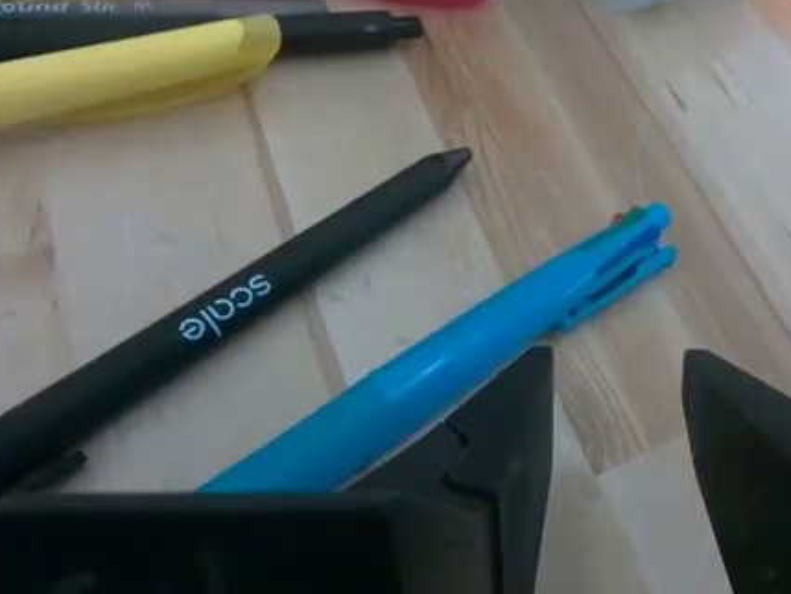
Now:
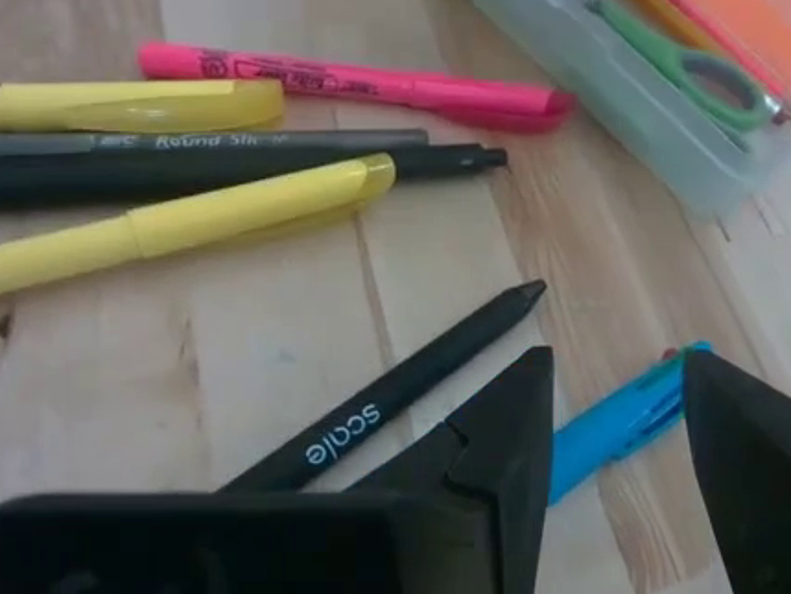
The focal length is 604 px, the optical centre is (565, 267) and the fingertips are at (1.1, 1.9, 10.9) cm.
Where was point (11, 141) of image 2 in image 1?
out of view
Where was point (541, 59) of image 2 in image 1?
out of view
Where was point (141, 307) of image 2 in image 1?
out of view
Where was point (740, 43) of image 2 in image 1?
out of view
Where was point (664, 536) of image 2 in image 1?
[622, 407]
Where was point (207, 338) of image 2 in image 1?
[62, 220]
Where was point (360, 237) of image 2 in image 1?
[251, 112]
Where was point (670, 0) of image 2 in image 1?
out of view
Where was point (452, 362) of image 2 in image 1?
[365, 232]
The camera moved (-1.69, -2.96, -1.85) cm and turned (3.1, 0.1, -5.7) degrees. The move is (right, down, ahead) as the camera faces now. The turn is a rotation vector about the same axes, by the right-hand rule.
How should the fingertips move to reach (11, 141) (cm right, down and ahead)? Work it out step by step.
Same point in image 1: out of view, so can't triangulate
Depth ≈ 13.5 cm
Right of the camera = (x - centre x) × depth / focal length = (11 - 565) × 13.5 / 604 = -12.4 cm
Down from the camera = (y - centre y) × depth / focal length = (141 - 267) × 13.5 / 604 = -2.8 cm
From the fingertips = (right, down, depth) - fingertips = (-12.4, -2.8, 13.5) - (1.1, 1.9, 10.9) = (-13.5, -4.7, 2.6) cm
Between the fingers? no
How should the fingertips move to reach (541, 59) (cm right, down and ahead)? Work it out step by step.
Same point in image 1: out of view, so can't triangulate
Depth ≈ 23.6 cm
Right of the camera = (x - centre x) × depth / focal length = (541 - 565) × 23.6 / 604 = -0.9 cm
Down from the camera = (y - centre y) × depth / focal length = (59 - 267) × 23.6 / 604 = -8.1 cm
From the fingertips = (right, down, depth) - fingertips = (-0.9, -8.1, 23.6) - (1.1, 1.9, 10.9) = (-2.0, -10.0, 12.7) cm
Between the fingers? no
